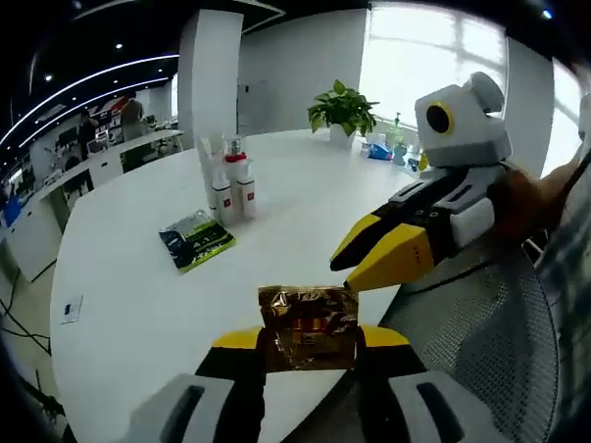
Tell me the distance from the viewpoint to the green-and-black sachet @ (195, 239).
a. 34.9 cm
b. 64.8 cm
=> a.
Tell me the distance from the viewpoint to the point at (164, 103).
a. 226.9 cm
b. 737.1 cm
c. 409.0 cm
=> c.
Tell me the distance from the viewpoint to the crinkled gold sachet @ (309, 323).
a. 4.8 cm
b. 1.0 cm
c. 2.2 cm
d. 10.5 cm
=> d.
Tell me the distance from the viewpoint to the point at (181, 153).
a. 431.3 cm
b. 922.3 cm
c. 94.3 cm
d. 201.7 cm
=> c.
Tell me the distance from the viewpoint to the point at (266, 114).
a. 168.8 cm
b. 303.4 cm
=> b.
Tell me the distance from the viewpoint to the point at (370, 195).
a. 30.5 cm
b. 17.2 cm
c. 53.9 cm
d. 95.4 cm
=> c.
